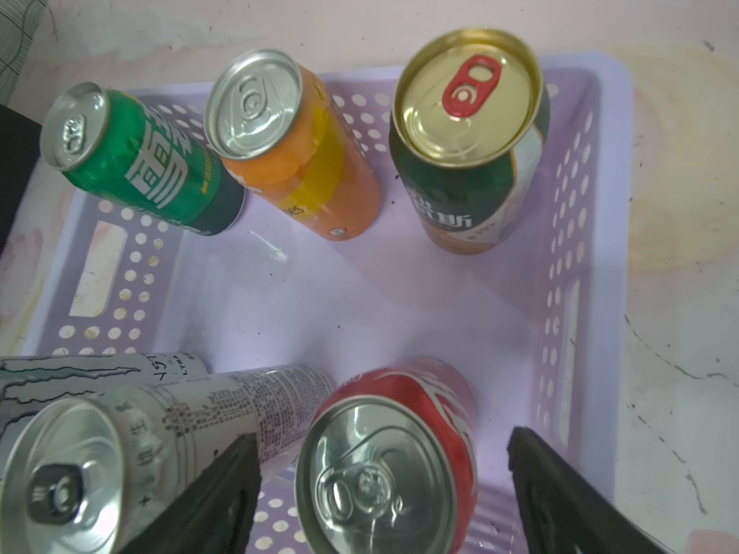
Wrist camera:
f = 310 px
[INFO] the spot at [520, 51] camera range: 4.3 in
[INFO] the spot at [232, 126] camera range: 5.9 in
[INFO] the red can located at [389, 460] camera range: 3.8 in
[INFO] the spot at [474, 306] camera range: 8.2 in
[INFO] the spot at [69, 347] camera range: 9.3 in
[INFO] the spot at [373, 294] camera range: 9.1 in
